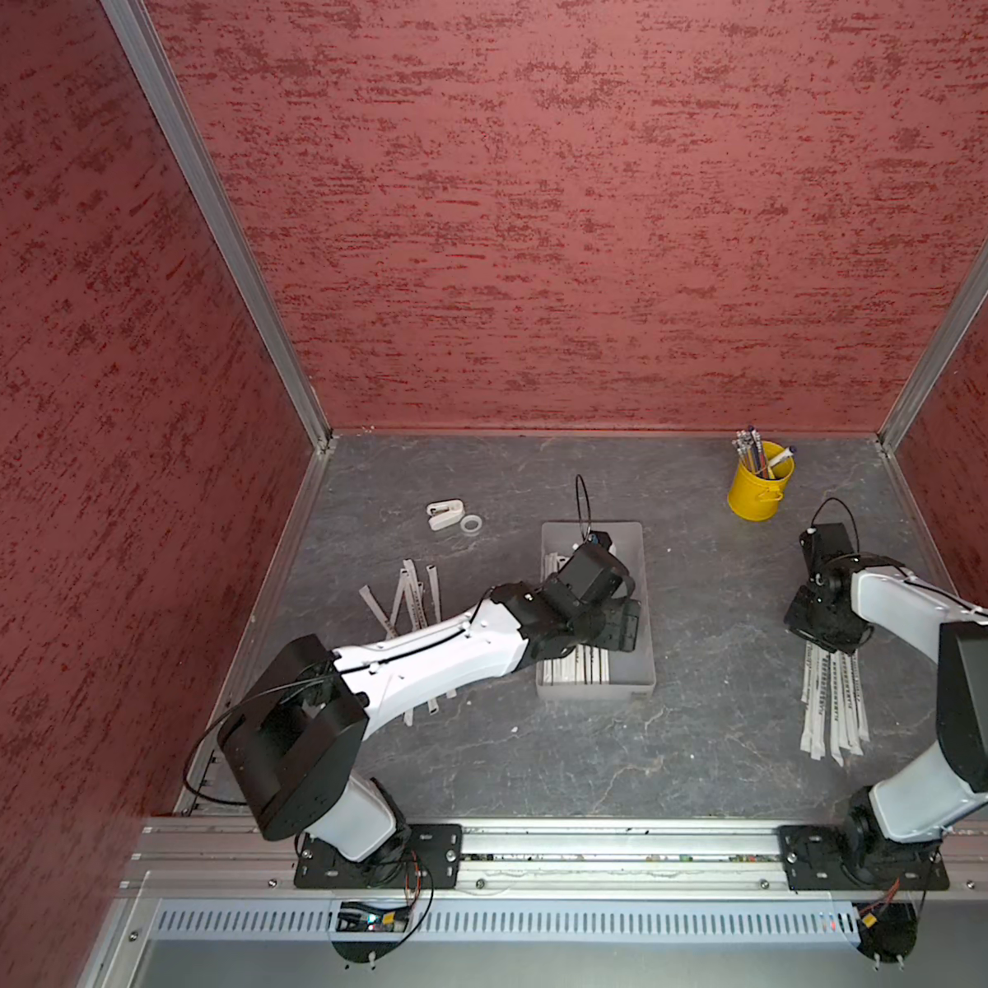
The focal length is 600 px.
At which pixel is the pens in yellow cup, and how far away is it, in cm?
(747, 440), 97.6 cm
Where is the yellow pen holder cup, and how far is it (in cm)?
(755, 497), 104.5 cm
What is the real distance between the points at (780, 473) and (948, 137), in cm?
53.8
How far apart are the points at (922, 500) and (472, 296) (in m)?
0.936
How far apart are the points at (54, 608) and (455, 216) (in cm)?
71.1
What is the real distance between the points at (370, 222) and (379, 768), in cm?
80.7
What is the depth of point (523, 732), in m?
0.858
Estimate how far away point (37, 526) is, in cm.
61.4
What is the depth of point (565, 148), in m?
0.835
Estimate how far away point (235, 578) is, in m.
0.980
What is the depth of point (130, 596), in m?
0.747
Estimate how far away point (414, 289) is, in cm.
100.8
